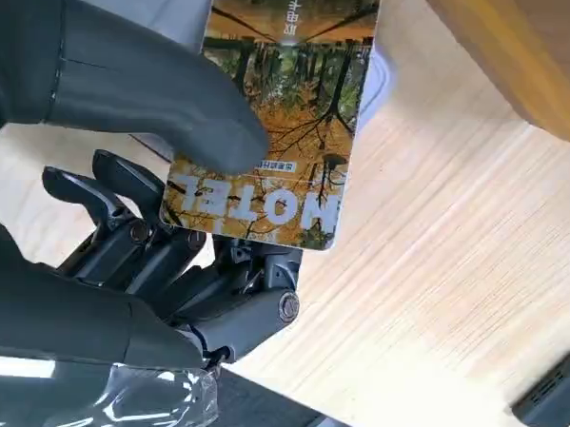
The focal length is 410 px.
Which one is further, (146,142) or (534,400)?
(534,400)

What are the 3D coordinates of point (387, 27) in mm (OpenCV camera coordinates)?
(43, -79, 177)

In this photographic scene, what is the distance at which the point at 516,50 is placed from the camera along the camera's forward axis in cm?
16.3

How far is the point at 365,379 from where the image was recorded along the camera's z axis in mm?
278

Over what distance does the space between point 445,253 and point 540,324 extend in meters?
0.116

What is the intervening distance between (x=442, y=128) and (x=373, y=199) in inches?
1.86

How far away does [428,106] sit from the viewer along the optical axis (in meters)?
0.197

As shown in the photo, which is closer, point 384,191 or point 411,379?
point 384,191

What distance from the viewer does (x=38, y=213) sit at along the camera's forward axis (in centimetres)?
18.2

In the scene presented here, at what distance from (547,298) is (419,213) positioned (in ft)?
0.443

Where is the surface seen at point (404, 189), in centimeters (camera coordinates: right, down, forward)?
(6.1, -1.2, 21.4)

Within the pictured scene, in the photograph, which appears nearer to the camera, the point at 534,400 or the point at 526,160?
the point at 526,160

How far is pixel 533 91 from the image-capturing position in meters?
0.182

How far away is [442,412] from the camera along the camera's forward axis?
32.0 centimetres

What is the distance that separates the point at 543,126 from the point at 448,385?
194mm

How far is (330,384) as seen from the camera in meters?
0.270

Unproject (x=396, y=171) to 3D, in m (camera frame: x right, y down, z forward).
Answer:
(0.055, -0.021, 0.207)

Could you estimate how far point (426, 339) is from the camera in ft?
0.900

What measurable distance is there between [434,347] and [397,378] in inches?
1.30

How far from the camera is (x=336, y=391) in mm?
275

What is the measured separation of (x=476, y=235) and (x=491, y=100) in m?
0.077
